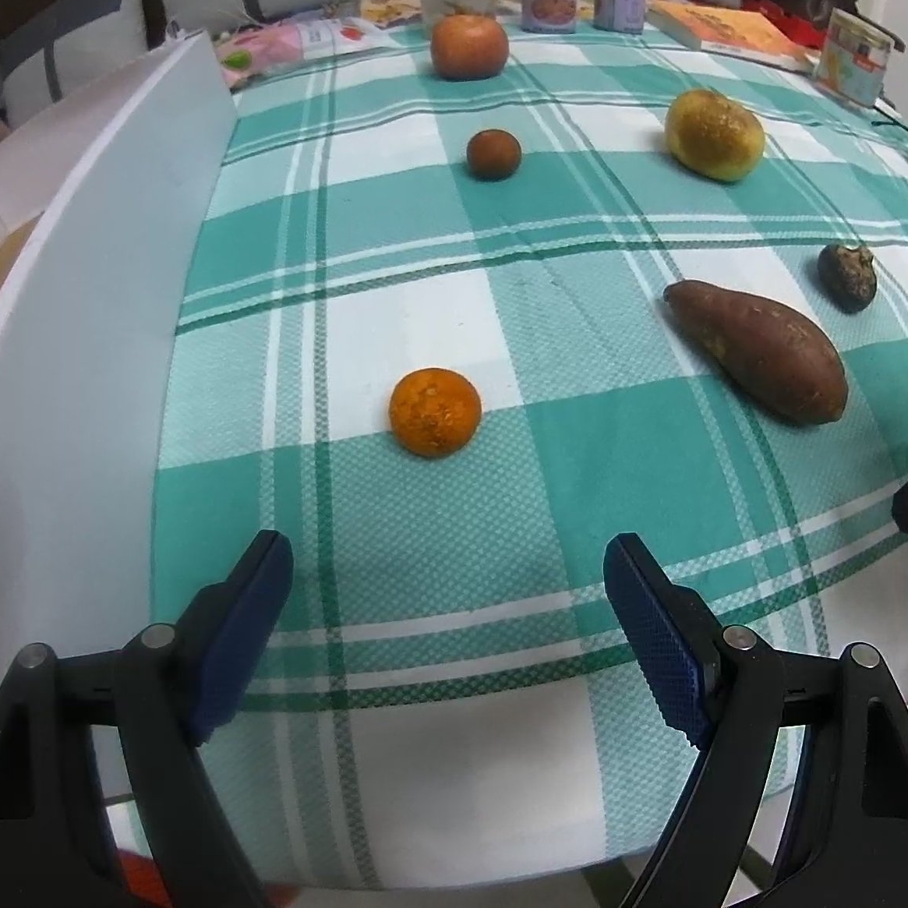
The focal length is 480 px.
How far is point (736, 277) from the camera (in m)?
0.21
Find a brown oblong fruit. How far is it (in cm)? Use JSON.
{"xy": [773, 350], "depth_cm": 15.1}
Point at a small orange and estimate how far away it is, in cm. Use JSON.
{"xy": [436, 406], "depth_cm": 16.1}
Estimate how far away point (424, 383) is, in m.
0.17
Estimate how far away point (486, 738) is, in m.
0.12
